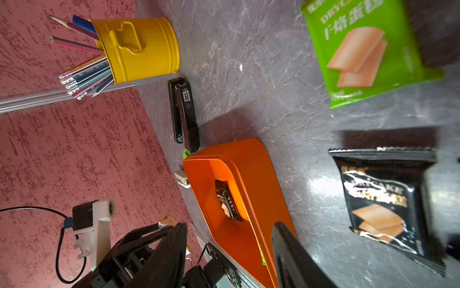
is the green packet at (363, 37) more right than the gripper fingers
yes
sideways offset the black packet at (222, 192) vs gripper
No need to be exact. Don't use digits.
eleven millimetres to the left
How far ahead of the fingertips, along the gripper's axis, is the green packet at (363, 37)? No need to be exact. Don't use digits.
forty-six millimetres
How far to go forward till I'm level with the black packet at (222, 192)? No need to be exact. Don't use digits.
one hundred ninety-one millimetres
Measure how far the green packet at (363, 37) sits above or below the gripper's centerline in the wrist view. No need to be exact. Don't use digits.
ninety-six millimetres up
